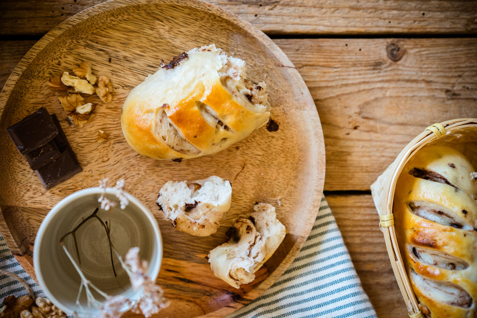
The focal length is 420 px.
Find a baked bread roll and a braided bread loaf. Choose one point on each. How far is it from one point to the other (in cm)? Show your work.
Baked bread roll: pixel (439, 231), depth ≈ 34.1 cm
Braided bread loaf: pixel (194, 106), depth ≈ 33.3 cm
Difference across the image ≈ 22.5 cm
Depth difference = 34.1 - 33.3 = 0.8 cm
Distance = √(difference across the image² + depth difference²) = √(22.5² + 0.8²) = 22.5 cm
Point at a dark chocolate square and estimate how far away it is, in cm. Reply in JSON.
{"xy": [32, 131], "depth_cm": 34.7}
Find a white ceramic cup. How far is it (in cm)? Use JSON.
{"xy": [93, 249], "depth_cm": 31.6}
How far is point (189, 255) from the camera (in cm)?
38.1
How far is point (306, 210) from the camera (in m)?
0.390
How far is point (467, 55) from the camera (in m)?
0.435
